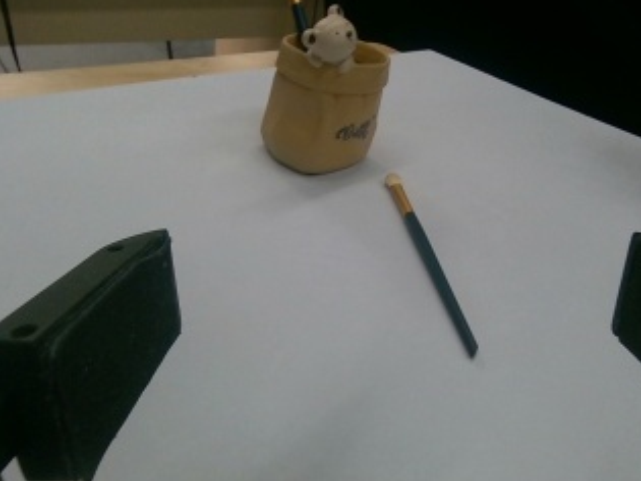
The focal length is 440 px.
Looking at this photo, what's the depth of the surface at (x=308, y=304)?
0.217 meters
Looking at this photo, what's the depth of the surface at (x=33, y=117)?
0.315 meters
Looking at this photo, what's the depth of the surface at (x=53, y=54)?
2.022 meters
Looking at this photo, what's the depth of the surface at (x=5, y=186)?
0.251 meters
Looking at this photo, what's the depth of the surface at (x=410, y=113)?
0.440 meters
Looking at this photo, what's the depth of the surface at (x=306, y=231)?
0.263 meters
